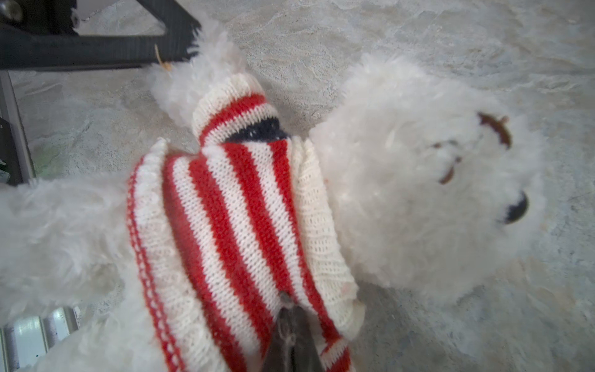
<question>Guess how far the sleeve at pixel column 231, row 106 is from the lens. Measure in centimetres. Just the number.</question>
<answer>10.1</answer>
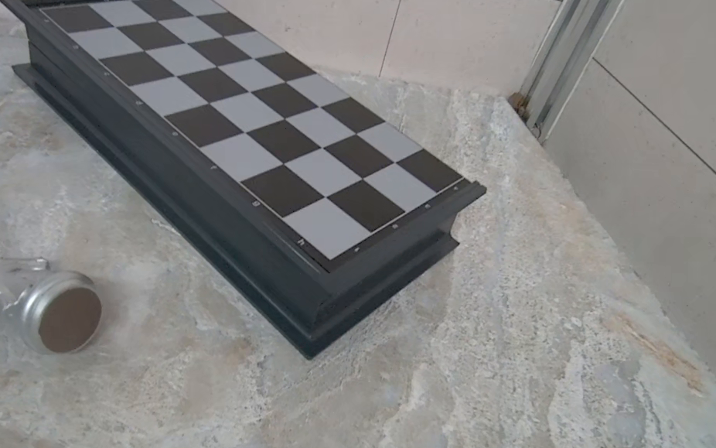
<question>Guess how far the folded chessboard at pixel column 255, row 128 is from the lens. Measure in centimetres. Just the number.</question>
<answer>26.6</answer>
